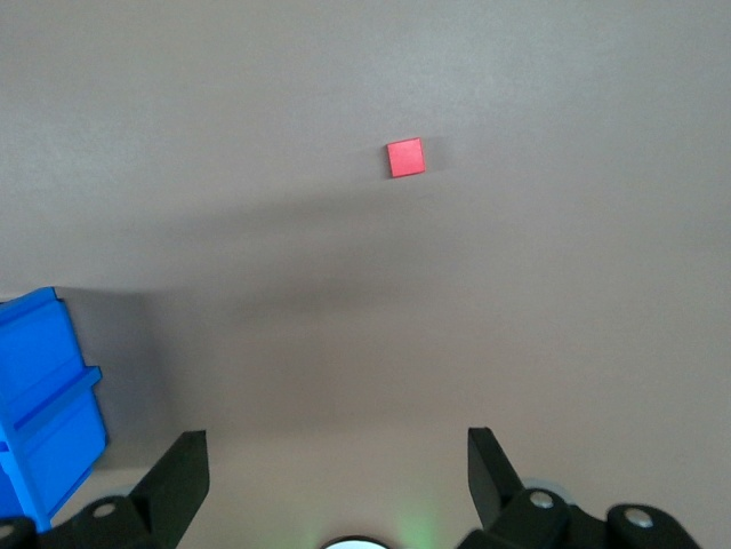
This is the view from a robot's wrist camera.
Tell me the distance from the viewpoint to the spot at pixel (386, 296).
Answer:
Around 54.1 cm
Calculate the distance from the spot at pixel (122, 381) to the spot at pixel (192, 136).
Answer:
Around 34.2 cm
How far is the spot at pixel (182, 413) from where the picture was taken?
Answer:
Around 60.4 cm
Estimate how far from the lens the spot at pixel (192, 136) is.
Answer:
Around 49.4 cm
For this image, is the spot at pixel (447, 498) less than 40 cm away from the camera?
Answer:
No
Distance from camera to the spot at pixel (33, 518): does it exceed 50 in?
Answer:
No
